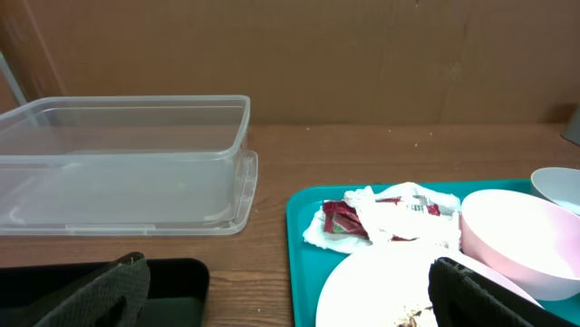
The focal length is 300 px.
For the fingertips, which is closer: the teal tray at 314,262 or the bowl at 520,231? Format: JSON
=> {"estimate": "teal tray"}
